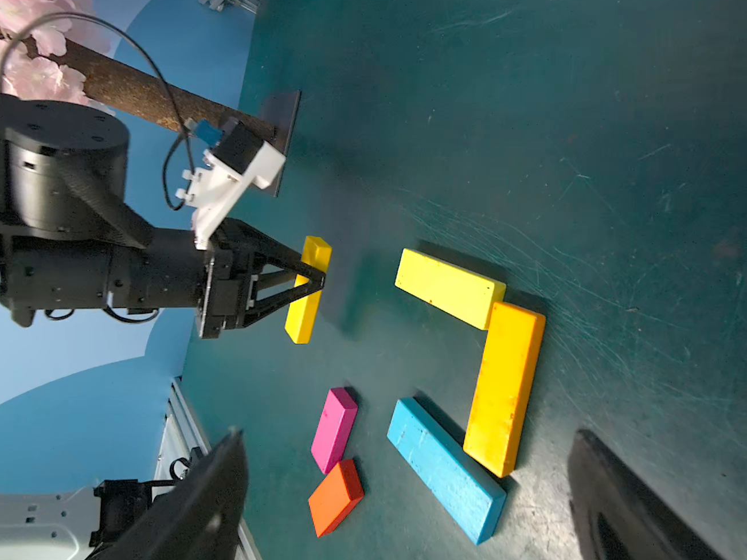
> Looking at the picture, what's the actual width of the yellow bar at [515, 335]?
0.030m
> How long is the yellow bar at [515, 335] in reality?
0.089m
